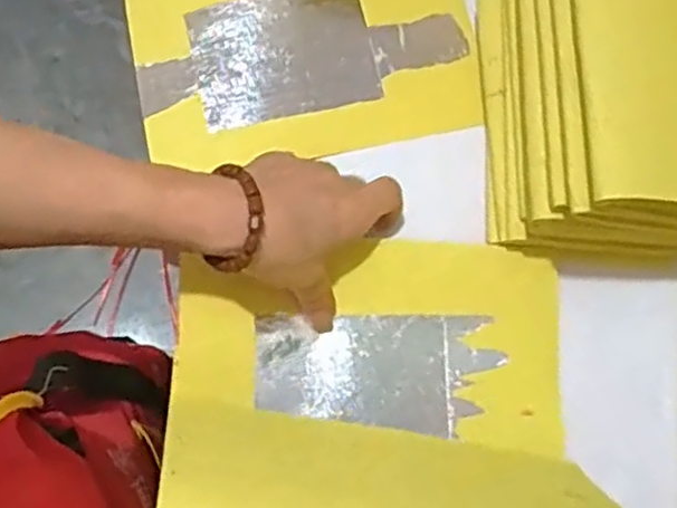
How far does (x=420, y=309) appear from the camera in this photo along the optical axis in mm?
481

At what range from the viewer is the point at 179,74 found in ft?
1.650

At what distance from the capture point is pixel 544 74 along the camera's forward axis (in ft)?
1.490

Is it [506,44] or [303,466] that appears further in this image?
[506,44]

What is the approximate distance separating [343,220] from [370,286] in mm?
73

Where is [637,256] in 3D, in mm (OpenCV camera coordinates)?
(179, 2, 501)

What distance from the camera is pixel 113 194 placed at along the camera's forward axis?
360mm

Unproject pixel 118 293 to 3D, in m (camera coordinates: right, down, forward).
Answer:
(-0.383, 0.068, 1.334)

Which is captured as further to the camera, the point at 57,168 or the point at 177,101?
the point at 177,101

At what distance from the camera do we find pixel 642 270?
51.0 cm

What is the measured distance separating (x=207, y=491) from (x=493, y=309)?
8.73 inches

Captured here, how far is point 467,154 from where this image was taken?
1.711ft

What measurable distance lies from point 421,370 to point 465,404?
0.032 meters

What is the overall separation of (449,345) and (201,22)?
0.851 ft

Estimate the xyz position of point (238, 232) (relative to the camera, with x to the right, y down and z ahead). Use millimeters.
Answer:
(-49, -10, 377)

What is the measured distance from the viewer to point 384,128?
0.507 meters

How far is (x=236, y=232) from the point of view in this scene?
37.6cm

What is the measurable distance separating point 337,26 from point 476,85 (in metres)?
0.097

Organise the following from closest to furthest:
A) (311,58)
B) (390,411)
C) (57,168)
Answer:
(57,168)
(390,411)
(311,58)

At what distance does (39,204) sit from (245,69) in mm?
196

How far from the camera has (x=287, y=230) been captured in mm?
398

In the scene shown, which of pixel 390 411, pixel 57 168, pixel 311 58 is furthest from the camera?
pixel 311 58

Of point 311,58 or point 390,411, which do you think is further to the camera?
point 311,58
